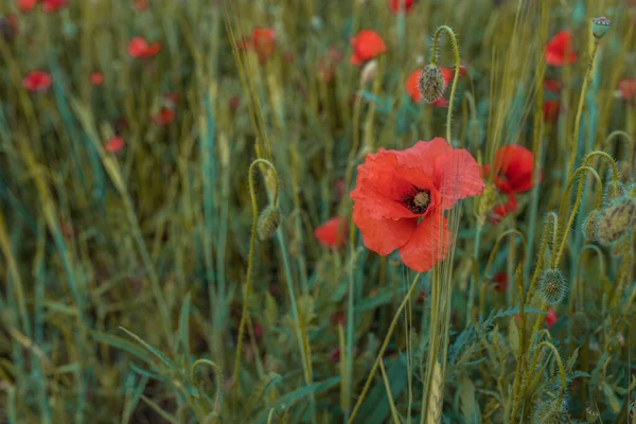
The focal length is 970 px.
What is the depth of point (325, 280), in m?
0.664
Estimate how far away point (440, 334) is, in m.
0.463
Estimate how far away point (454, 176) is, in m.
0.473
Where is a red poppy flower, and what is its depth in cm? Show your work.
Pixel: (412, 199)
Edge pixels: (372, 249), (454, 148)
Size in the image = sqrt((454 - 372)**2 + (249 - 148)**2) = 130 px
Actual size ~ 6.7 cm
Depth = focal length * actual size / size in the image = 970 * 6.7 / 130 = 50.0 cm
